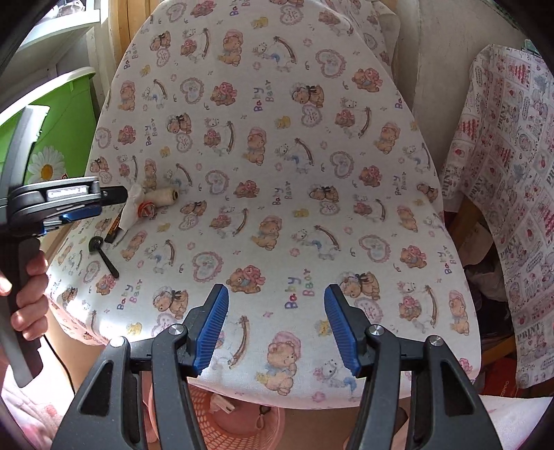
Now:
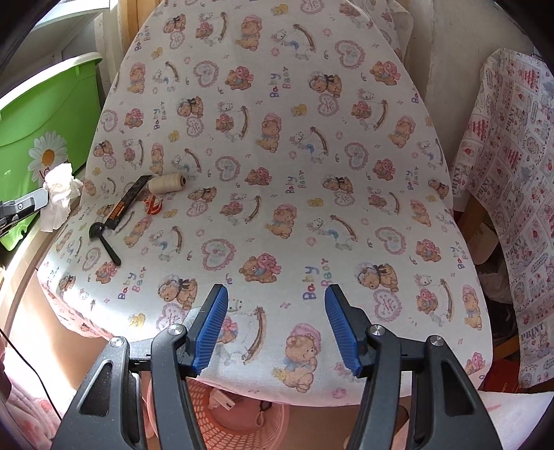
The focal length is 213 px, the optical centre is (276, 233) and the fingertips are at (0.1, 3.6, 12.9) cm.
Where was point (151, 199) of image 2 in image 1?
[145, 213]
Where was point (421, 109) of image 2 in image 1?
[406, 114]
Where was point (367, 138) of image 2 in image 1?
[352, 147]
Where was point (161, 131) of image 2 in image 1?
[153, 147]
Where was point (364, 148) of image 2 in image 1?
[350, 156]
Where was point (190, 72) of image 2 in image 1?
[177, 89]
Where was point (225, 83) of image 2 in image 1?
[211, 100]
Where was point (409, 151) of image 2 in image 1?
[395, 156]
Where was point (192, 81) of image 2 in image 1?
[179, 98]
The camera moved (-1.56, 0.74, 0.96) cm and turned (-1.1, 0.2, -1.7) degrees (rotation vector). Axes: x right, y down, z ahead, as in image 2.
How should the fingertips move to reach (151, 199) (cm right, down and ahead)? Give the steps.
Match in image 1: (145, 213)
Lens distortion: too large to triangulate
Depth ≈ 24.3 cm
Right of the camera ≈ -16.6 cm
Down from the camera ≈ -4.5 cm
Offset = (right, down, depth) - fingertips = (-16.6, -4.5, 24.3) - (0.1, 3.6, 12.9) = (-16.7, -8.1, 11.4) cm
Between the fingers? no
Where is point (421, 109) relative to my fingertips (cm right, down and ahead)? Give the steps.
Match in image 1: (406, 114)
Lens distortion: too large to triangulate
Depth ≈ 17.8 cm
Right of the camera ≈ 17.3 cm
Down from the camera ≈ -14.8 cm
Offset = (right, down, depth) - fingertips = (17.3, -14.8, 17.8) - (0.1, 3.6, 12.9) = (17.2, -18.4, 4.9) cm
Between the fingers? no
